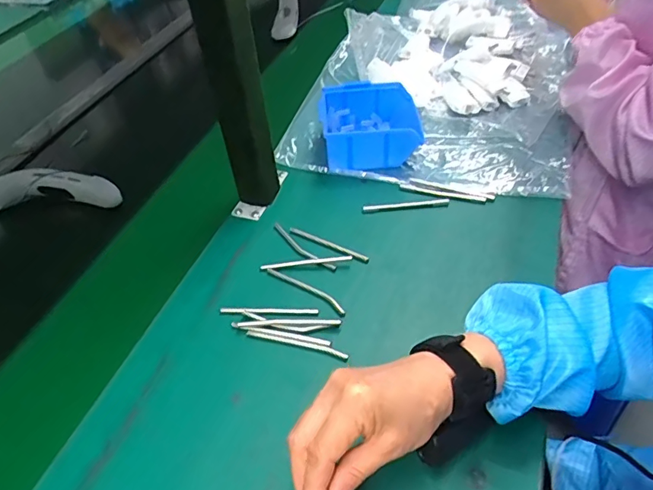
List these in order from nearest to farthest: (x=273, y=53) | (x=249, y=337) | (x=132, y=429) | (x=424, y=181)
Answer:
(x=132, y=429)
(x=249, y=337)
(x=424, y=181)
(x=273, y=53)

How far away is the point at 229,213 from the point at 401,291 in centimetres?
24.8

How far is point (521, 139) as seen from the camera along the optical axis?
674mm

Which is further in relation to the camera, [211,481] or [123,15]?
[123,15]

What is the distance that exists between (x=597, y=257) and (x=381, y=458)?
0.56 m

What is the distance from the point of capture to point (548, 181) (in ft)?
1.99

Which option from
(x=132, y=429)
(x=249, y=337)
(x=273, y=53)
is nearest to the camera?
(x=132, y=429)

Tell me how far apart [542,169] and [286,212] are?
1.112ft

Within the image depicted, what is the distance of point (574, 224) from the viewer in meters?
0.76

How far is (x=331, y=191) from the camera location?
63.4 centimetres

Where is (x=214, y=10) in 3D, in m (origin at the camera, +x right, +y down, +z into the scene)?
(-0.105, -0.219, 0.441)

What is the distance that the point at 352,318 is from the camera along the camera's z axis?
49.2cm

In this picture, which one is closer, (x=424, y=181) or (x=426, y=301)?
(x=426, y=301)

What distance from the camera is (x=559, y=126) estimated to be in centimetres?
71.2

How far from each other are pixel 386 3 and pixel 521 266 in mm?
871

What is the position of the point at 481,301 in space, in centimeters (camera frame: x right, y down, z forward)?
(13.0, 4.7, 40.4)

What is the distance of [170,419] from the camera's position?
0.44 metres

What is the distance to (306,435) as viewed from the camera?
31.7cm

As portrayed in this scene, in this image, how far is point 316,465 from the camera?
0.30 m

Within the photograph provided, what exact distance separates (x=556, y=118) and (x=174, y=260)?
58.0cm

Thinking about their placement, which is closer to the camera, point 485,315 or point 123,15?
point 485,315

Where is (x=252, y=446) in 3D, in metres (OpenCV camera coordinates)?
(-0.066, 0.179, 0.418)
